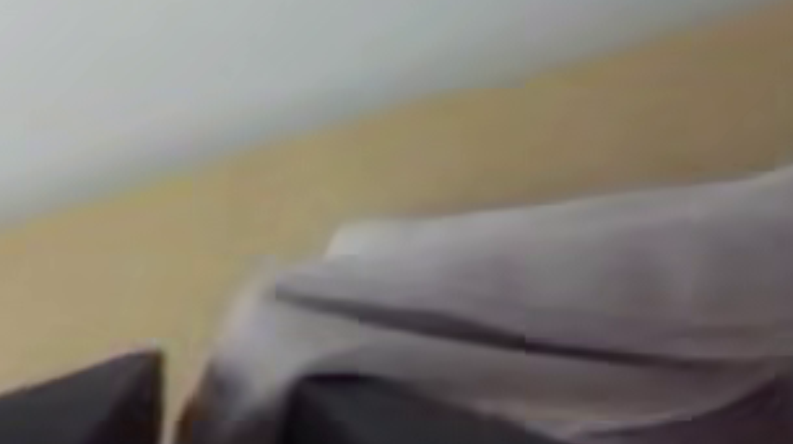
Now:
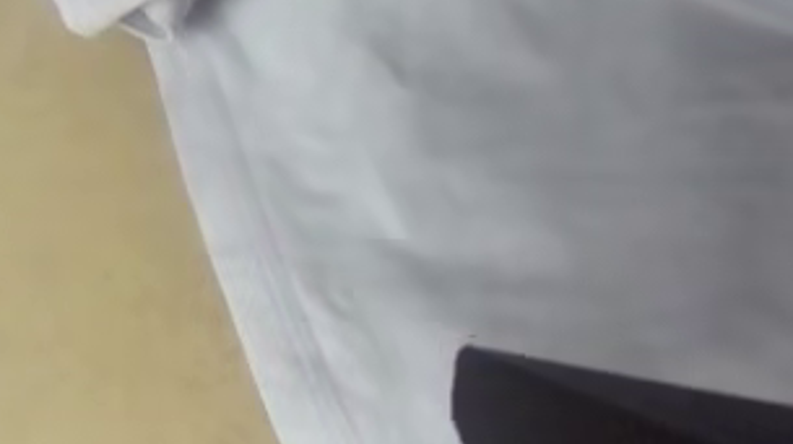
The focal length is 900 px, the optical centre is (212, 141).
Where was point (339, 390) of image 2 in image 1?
out of view
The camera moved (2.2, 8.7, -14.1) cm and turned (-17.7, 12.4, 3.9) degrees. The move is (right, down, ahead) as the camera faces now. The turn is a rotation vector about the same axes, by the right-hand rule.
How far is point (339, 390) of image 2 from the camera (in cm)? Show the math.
In image 1: out of view, so can't triangulate
Depth ≈ 21.6 cm
